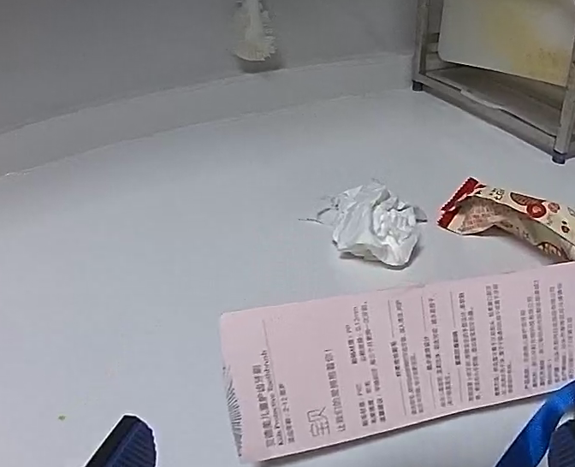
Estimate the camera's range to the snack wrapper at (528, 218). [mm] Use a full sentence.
The range from the camera to the snack wrapper at (528, 218) is 283 mm.
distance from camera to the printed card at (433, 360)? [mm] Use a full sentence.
The printed card at (433, 360) appears at a camera distance of 194 mm.
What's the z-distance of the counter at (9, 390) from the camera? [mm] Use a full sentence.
From the viewpoint of this photo, the counter at (9, 390) is 225 mm away.
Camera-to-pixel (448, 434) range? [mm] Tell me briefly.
Pixel (448, 434) is at a depth of 197 mm.
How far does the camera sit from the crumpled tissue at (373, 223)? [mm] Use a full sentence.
From where the picture was taken, the crumpled tissue at (373, 223) is about 292 mm away.
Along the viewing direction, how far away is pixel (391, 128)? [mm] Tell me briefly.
The camera sees pixel (391, 128) at a depth of 472 mm.
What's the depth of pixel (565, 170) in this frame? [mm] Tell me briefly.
The photo places pixel (565, 170) at a depth of 402 mm.
